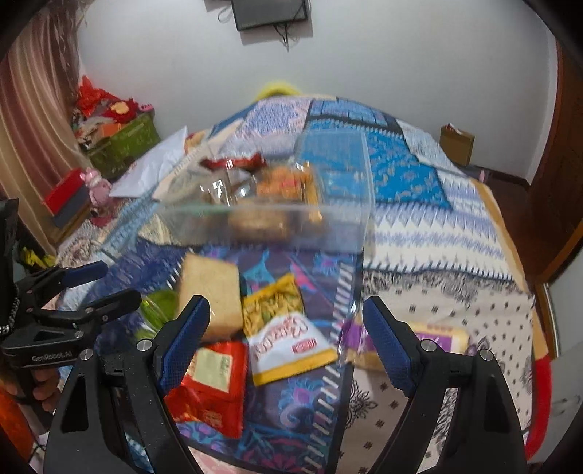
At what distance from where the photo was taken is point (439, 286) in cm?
18.1

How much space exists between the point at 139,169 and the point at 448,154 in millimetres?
1593

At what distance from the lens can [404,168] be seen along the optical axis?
32.0 centimetres

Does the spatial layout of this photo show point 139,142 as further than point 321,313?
Yes

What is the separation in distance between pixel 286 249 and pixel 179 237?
155 mm

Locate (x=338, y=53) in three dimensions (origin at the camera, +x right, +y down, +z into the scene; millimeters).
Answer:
(297, -1050, 904)

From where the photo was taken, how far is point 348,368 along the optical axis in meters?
0.16

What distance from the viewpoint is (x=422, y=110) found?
1023mm

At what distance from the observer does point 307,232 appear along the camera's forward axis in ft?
0.76

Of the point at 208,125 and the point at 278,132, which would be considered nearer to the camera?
the point at 278,132

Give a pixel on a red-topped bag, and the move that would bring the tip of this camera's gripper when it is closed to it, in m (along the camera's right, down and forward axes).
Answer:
(233, 162), offset (-0.071, -0.144, 0.159)

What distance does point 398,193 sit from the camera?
29.0 cm

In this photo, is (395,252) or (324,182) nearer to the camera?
(395,252)

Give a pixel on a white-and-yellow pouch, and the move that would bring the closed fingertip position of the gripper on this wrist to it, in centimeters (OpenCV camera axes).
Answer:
(292,346), offset (0.4, 4.5, 3.4)

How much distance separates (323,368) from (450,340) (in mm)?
107

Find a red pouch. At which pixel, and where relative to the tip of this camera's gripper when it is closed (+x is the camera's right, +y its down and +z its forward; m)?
(211, 383), offset (-0.055, 0.067, 0.006)

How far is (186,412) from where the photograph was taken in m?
0.11

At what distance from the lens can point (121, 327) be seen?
213 mm

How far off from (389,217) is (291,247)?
5.20 inches

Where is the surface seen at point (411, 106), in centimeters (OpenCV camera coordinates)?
(77.4, -82.7, 103.1)

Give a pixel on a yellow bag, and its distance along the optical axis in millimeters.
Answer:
(273, 303), 193 millimeters
